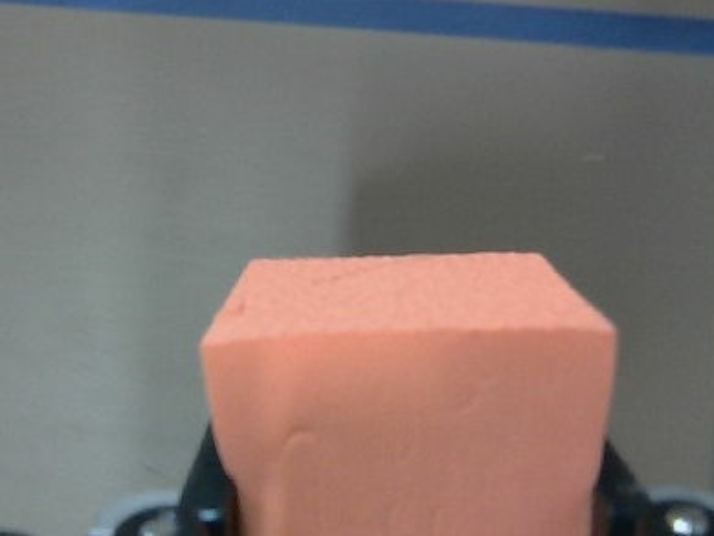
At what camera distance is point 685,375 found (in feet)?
0.799

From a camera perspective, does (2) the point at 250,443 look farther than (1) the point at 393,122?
No

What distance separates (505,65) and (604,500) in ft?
0.471

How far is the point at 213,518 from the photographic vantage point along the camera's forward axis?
119mm

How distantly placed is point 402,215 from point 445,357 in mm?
127

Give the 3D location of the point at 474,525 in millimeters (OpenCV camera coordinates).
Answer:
(17, 37, 124)

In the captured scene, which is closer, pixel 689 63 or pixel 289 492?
pixel 289 492

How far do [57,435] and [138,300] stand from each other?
0.050m

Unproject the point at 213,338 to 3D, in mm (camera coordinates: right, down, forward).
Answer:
(-20, 10, 120)

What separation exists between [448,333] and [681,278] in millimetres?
144

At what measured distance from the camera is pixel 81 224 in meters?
0.250

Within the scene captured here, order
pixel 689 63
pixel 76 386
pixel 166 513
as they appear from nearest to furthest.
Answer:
pixel 166 513, pixel 689 63, pixel 76 386

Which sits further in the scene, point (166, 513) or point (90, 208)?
point (90, 208)

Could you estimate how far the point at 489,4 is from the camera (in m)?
0.233

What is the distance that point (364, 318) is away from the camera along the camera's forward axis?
0.124 metres

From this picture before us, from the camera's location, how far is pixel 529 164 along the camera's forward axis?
239mm

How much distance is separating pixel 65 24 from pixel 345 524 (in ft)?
0.587

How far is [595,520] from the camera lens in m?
0.125

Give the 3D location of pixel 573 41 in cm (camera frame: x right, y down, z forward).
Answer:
(5.9, -6.2, 23.3)

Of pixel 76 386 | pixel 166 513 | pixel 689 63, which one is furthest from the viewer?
pixel 76 386

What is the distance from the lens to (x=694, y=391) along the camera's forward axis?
0.800 feet

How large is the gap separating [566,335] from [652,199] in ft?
0.435

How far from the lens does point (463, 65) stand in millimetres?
236
